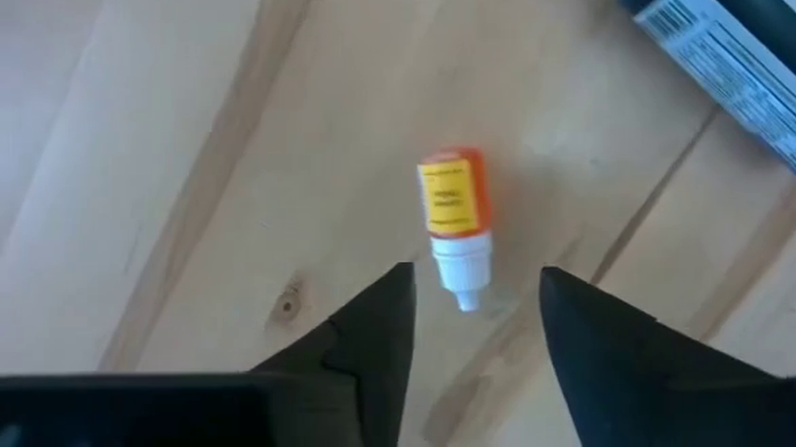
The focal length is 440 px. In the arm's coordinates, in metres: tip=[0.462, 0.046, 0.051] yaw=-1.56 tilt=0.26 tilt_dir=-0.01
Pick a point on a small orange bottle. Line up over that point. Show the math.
Small orange bottle: pixel (454, 223)
Where the gripper would land: (474, 269)
Gap right in the picture ≈ -0.006 m
Gap up in the picture ≈ 0.014 m
Picture right, in the arm's axes = (cos(yaw), sin(yaw)) = (cos(-1.56), sin(-1.56)) = (0.011, -1.000)
Picture up, in the arm's axes = (-sin(yaw), cos(yaw)) = (1.000, 0.011)
Move = gap right × picture right + gap up × picture up = -0.006 × (0.011, -1.000) + 0.014 × (1.000, 0.011) = (0.014, 0.006) m
New position = tip + move = (0.462, 0.046) + (0.014, 0.006) = (0.476, 0.052) m
Length of the move = √(0.014² + 0.006²) = 0.015 m
Already lined up (within 0.02 m)? 0.015 < 0.02, so yes
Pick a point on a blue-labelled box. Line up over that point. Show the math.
Blue-labelled box: pixel (761, 67)
Where the gripper would land: (474, 269)
Gap right in the picture ≈ 0.066 m
Gap up in the picture ≈ 0.052 m
Picture right, in the arm's axes = (cos(yaw), sin(yaw)) = (cos(-1.56), sin(-1.56)) = (0.011, -1.000)
Picture up, in the arm's axes = (-sin(yaw), cos(yaw)) = (1.000, 0.011)
Move = gap right × picture right + gap up × picture up = 0.066 × (0.011, -1.000) + 0.052 × (1.000, 0.011) = (0.053, -0.065) m
New position = tip + move = (0.462, 0.046) + (0.053, -0.065) = (0.515, -0.019) m
Length of the move = √(0.053² + (-0.065)²) = 0.084 m
Already lined up (within 0.02 m)? 0.084 ≥ 0.02, so no
